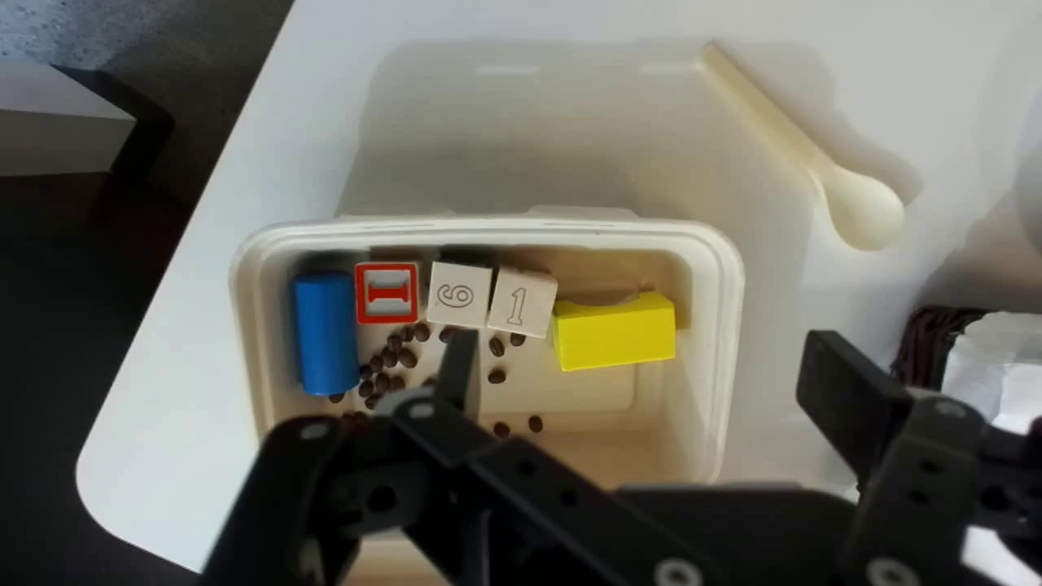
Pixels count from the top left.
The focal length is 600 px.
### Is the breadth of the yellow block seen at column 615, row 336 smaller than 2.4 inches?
Yes.

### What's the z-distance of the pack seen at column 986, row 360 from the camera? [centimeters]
~26.7 centimeters.

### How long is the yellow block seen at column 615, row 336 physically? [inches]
~2.5 inches.

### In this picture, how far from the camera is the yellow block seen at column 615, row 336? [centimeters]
~30.2 centimeters.

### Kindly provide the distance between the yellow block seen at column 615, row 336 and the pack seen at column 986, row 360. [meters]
~0.165 meters.

